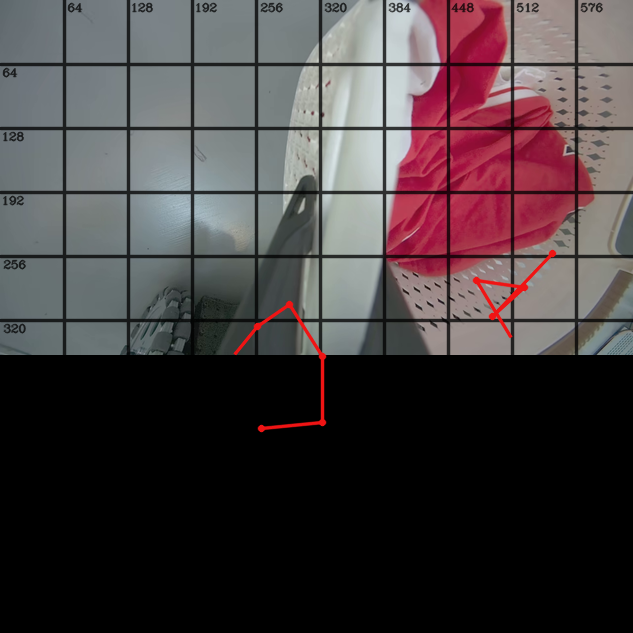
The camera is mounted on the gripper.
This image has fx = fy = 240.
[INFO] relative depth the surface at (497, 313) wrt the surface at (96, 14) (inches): 1.7
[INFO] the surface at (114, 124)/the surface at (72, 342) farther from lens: surface at (72, 342)
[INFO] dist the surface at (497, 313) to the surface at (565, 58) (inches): 8.1
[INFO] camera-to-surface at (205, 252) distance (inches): 8.2
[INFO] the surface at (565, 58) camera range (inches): 6.6
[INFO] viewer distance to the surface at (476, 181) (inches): 7.4
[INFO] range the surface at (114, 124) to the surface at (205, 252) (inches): 4.8
